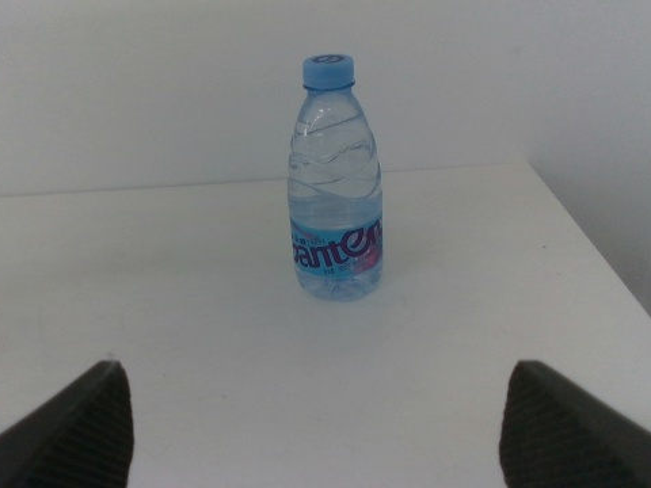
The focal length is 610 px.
How broad is the bottle? Use a full sentence.
Answer:
The physical width of the bottle comes out to 6.0cm.
In this picture, how far from the camera is the bottle? Use a full sentence.
Answer:
The estimated depth of the bottle from the camera is 39.2cm.
Figure out the length of the bottle. Use a full sentence.
Answer:
In the real world, the longest dimension of the bottle is about 16.5cm.
